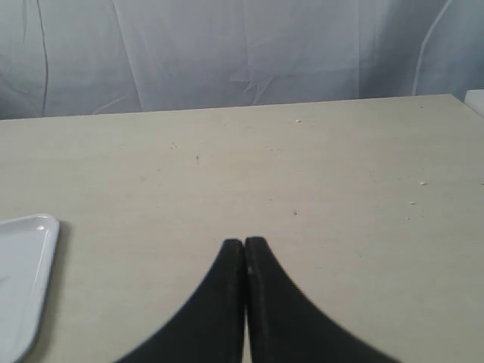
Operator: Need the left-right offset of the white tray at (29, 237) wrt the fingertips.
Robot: 23.1 cm left
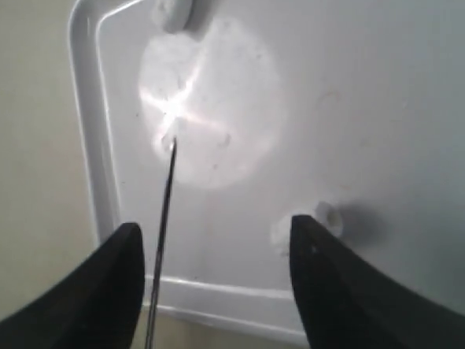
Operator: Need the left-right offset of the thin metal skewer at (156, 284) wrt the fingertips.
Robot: 3.3 cm left
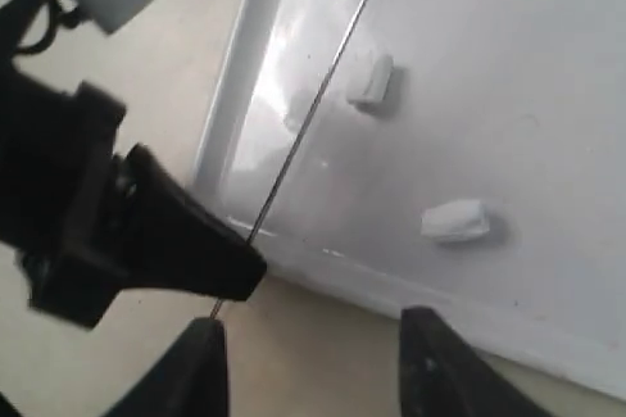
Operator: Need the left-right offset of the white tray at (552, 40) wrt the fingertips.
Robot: 11.1 cm right
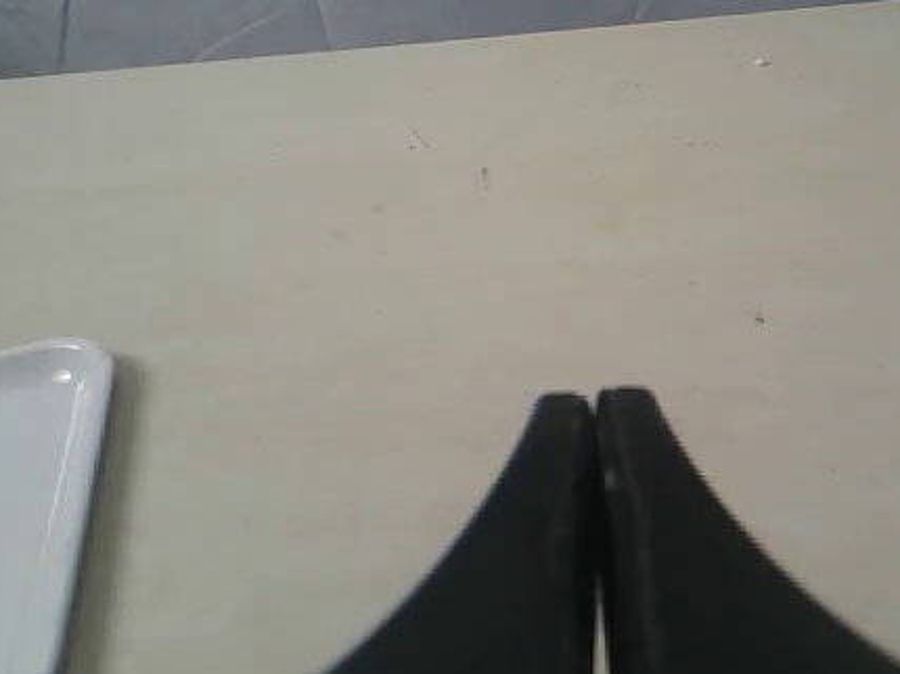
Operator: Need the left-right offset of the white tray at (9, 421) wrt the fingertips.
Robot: 22.6 cm left
